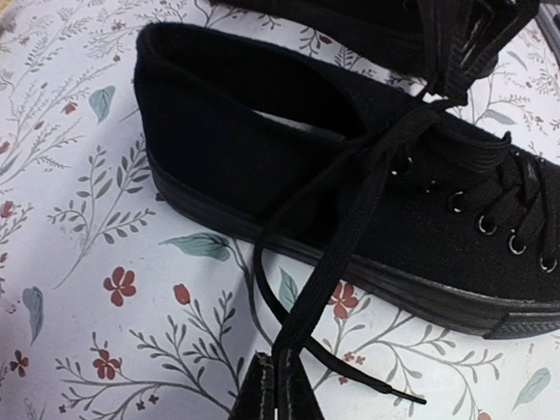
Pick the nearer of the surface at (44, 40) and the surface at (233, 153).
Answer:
the surface at (233, 153)
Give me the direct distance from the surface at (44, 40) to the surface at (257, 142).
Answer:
roughly 27.0cm
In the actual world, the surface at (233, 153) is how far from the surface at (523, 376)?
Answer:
roughly 16.7cm
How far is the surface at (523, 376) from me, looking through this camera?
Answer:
roughly 11.5cm
